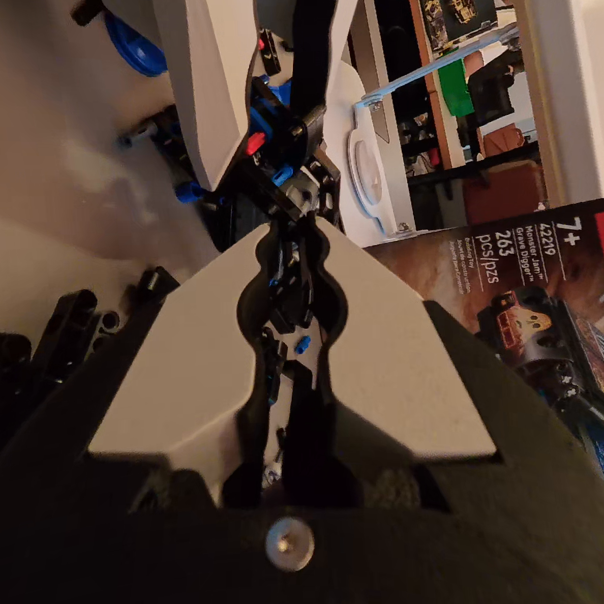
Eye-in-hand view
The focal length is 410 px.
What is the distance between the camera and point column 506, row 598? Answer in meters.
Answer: about 0.050 meters
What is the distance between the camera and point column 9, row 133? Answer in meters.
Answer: about 0.111 meters
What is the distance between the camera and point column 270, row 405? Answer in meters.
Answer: about 0.202 meters
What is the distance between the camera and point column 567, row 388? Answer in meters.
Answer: about 0.210 meters
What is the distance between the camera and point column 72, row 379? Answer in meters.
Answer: about 0.076 meters
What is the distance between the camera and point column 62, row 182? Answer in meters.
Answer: about 0.125 meters
